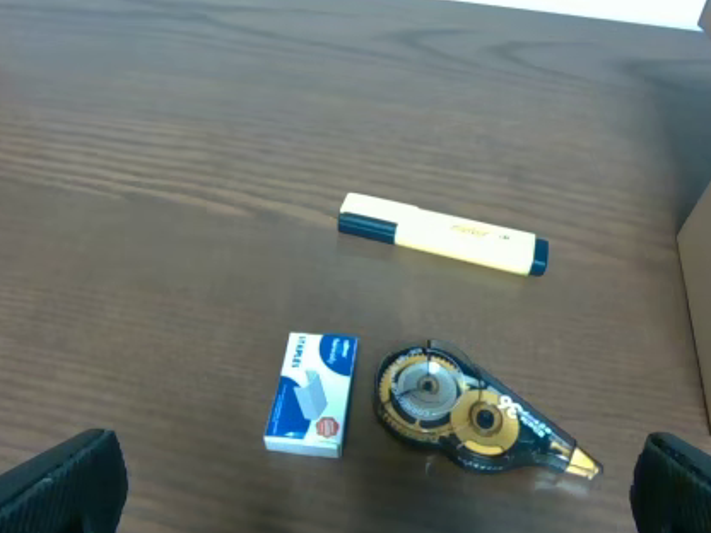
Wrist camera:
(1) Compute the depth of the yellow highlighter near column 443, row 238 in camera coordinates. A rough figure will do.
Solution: 0.30 m.
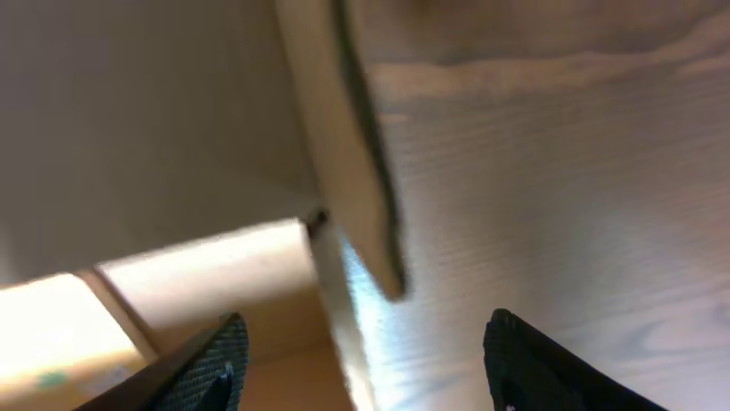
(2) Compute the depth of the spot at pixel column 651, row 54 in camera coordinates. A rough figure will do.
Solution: 0.17 m.
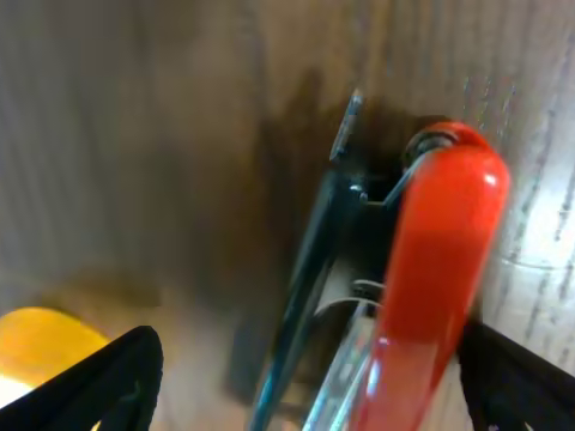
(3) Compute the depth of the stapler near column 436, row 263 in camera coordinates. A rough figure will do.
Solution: 0.06 m.
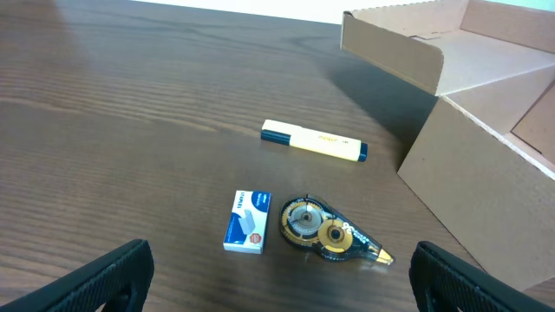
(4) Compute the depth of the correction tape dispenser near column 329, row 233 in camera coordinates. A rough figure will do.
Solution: 0.23 m.
